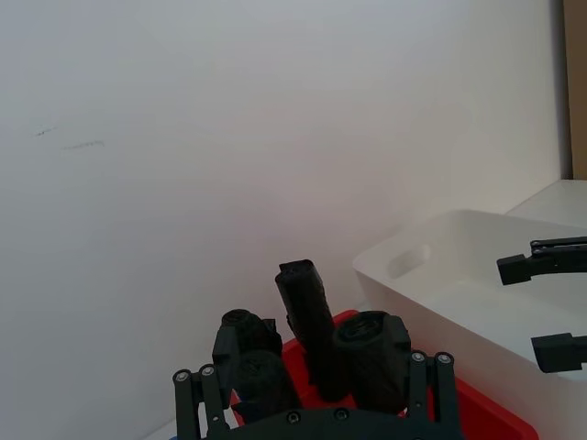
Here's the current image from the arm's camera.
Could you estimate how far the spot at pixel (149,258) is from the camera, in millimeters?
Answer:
426 mm
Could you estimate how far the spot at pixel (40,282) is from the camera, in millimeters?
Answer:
379 mm
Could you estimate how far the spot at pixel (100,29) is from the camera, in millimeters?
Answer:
376 mm
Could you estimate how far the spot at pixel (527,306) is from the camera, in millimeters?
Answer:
464 mm
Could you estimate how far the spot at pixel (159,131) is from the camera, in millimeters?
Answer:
414 mm
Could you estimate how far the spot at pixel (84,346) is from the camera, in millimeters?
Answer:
405 mm
